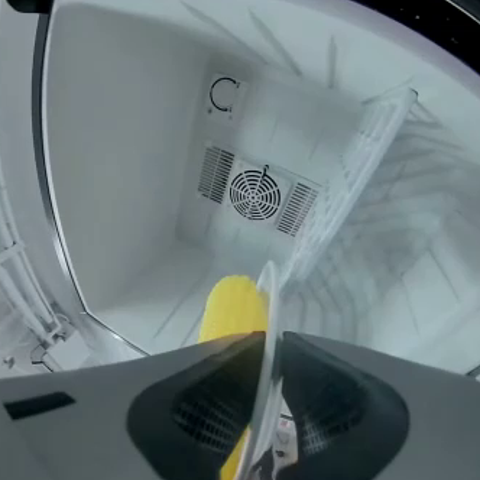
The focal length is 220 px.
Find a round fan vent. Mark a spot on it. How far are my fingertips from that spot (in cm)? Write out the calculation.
Where the fingertips would meet: pixel (259, 328), depth ~ 10.7 cm
Round fan vent: pixel (255, 190), depth ~ 32.2 cm
Forward = object depth - fingertip depth = 32.2 - 10.7 = 21.5 cm
Right of the fingertips ~ -2.0 cm
Down from the fingertips ~ -10.6 cm
Distance = sqrt(forward**2 + right**2 + down**2) = sqrt(21.5**2 + (-2.0)**2 + (-10.6)**2) = 24.1 cm
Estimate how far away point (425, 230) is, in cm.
28.0
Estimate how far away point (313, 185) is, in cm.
31.2
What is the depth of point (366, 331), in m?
0.315
